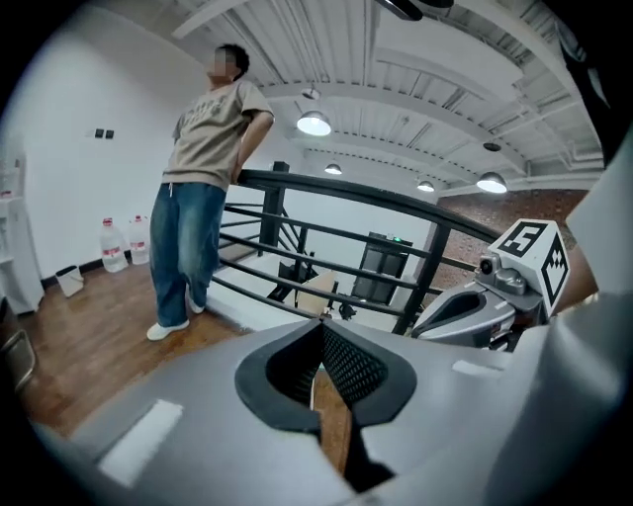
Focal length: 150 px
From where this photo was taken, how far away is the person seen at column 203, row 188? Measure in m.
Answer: 0.47 m.
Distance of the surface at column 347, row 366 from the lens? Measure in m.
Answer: 0.07 m.
